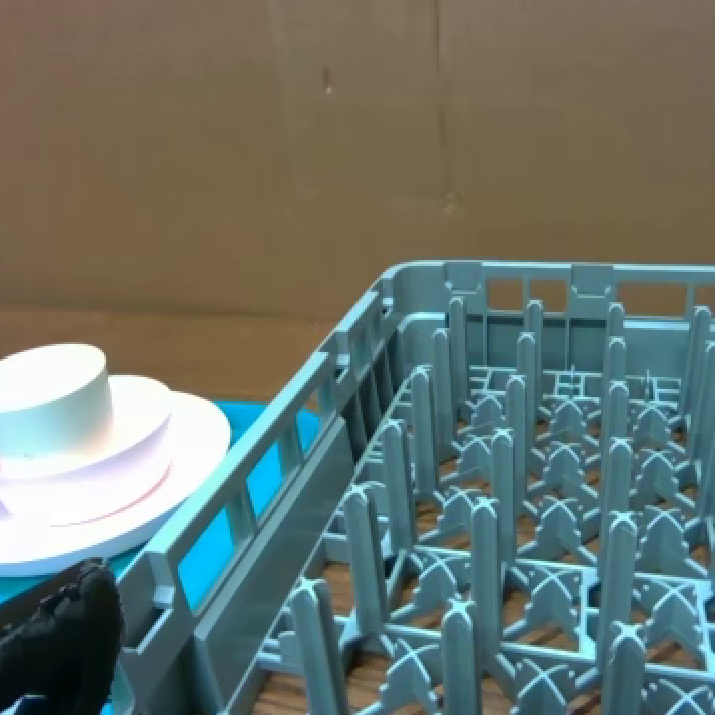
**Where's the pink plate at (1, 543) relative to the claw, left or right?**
left

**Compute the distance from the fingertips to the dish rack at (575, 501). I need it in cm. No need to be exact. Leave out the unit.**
25

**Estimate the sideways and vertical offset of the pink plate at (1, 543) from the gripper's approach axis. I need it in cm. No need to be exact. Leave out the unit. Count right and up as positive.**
[-24, -17]

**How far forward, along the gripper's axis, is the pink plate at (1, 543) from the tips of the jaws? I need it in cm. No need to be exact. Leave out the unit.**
21

